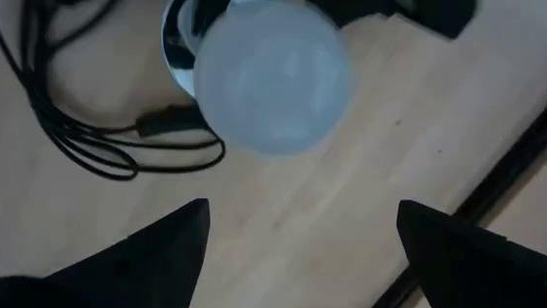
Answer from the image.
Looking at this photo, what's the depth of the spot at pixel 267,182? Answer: Roughly 31.2 cm.
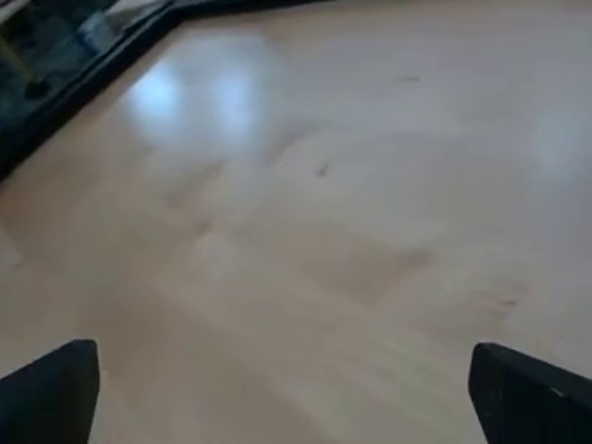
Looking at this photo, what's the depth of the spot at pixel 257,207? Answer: Roughly 28.5 cm.
